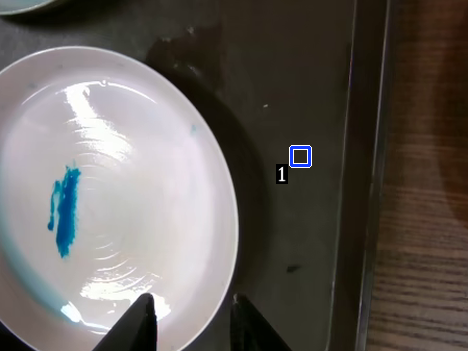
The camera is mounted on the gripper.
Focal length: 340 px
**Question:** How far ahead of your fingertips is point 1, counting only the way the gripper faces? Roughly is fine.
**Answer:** 9 centimetres along the approach axis.

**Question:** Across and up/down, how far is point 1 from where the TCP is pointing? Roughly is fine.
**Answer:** Roughly 5 centimetres right and 1 centimetre up.

